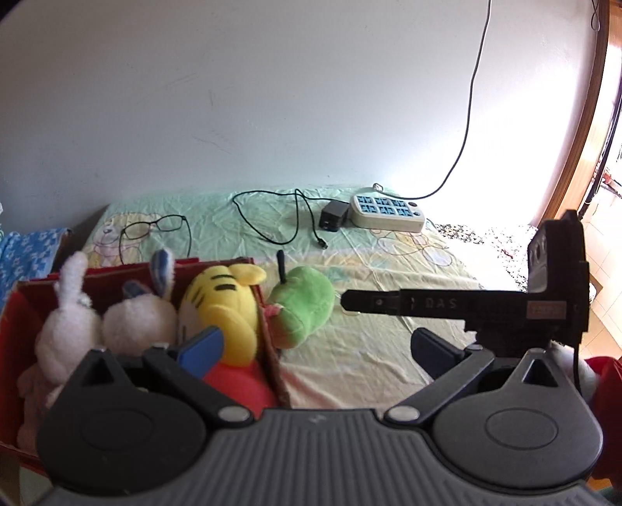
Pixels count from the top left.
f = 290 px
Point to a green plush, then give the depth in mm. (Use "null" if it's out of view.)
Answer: (x=307, y=307), 318 millimetres
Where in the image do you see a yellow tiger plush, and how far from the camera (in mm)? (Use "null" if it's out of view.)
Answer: (x=230, y=307), 202 millimetres
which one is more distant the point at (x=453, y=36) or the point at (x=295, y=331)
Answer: point at (x=453, y=36)
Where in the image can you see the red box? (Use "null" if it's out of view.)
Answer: (x=97, y=278)
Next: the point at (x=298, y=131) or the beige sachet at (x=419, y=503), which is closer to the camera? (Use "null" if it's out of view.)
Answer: null
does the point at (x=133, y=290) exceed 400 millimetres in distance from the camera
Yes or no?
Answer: No
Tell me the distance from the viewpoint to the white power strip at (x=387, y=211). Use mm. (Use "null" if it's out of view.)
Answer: 601
